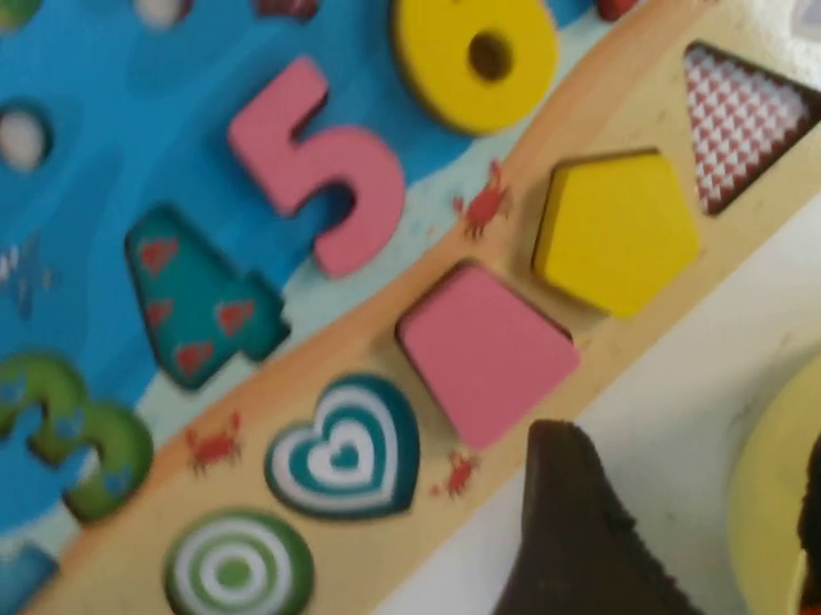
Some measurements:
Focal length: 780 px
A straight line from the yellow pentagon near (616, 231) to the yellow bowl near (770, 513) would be 7 centimetres long.
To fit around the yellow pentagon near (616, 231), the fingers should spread 4 centimetres.
